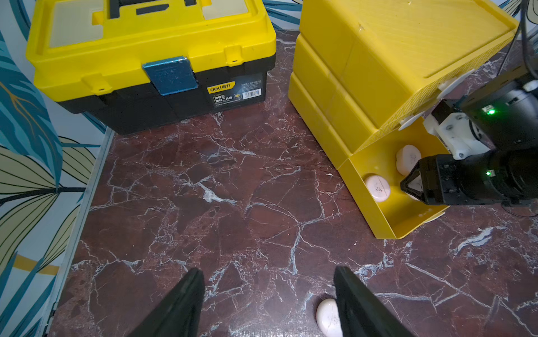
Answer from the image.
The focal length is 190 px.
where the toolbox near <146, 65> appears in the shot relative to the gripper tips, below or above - Above.
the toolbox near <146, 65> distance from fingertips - 32 cm.
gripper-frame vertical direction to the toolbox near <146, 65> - Up.
